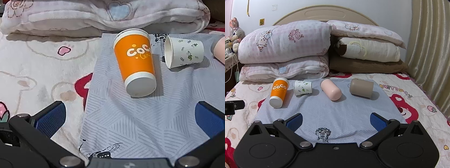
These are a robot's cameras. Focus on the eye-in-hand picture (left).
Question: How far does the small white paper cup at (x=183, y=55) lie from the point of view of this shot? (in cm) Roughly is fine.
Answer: Approx. 43 centimetres.

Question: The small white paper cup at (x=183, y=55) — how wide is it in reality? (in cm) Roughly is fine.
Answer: Approx. 6 centimetres.

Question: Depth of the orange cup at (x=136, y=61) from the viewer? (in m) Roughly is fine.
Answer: Approx. 0.38 metres.

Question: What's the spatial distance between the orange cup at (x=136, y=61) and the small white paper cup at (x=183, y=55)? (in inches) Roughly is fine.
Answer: Approx. 5 inches.

